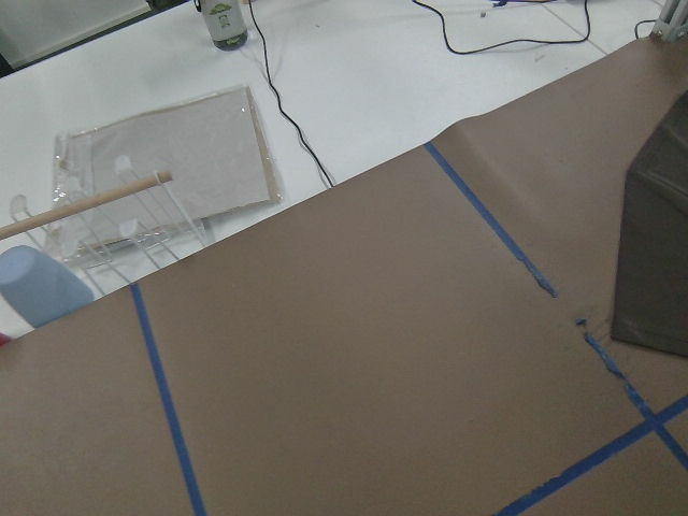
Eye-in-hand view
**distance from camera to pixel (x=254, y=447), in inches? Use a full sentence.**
Pixel (x=254, y=447) has a depth from the camera of 19.2 inches.

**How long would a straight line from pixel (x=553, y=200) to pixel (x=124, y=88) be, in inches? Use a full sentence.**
The Euclidean distance from pixel (x=553, y=200) to pixel (x=124, y=88) measures 30.8 inches.

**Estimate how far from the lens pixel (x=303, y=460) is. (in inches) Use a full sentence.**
The distance between the lens and pixel (x=303, y=460) is 18.8 inches.

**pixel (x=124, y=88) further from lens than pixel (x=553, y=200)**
Yep.

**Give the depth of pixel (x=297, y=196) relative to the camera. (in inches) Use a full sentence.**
The estimated depth of pixel (x=297, y=196) from the camera is 29.9 inches.

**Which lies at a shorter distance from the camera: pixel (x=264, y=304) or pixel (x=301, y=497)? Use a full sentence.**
Looking at pixel (x=264, y=304) and pixel (x=301, y=497), what sits nearer the lens is pixel (x=301, y=497).

